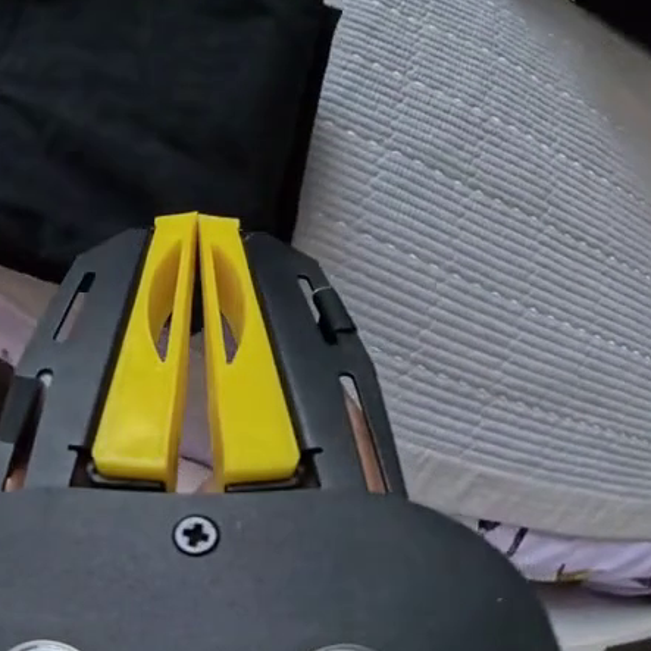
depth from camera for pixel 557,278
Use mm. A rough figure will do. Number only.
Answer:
354
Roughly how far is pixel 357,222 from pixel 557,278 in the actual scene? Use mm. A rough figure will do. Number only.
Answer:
195
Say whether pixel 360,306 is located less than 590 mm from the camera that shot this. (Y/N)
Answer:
Y
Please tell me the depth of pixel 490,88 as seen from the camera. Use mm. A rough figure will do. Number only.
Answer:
346
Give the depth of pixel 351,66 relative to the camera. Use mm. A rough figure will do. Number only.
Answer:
319
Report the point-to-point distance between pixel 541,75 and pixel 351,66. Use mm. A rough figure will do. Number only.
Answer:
217
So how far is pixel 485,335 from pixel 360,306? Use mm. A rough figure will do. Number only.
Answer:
110
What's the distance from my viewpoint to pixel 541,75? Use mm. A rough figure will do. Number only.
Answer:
362
